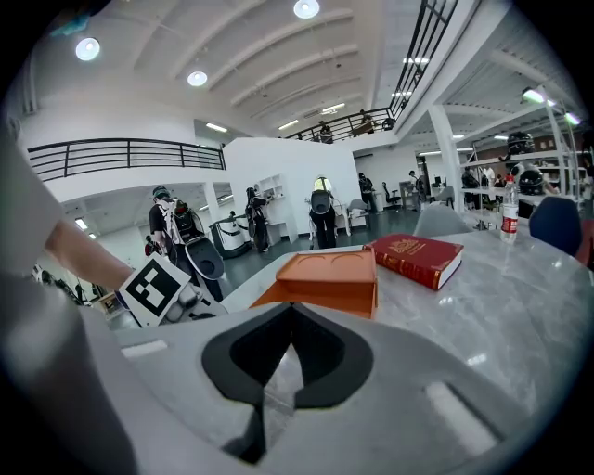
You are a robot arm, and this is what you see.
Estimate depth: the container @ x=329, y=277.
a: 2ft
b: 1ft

b

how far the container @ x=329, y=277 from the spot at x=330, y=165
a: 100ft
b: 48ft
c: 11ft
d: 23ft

c

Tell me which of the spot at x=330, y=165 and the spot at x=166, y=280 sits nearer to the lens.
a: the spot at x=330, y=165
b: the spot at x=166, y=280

b

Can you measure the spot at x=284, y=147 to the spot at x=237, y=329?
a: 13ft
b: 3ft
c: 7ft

a

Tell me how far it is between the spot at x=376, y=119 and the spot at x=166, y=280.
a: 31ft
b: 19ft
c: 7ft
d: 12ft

b

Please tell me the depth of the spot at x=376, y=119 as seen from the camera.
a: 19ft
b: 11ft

b

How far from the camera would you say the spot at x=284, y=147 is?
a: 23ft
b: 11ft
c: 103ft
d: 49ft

b

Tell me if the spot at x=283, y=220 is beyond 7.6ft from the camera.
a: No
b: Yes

b

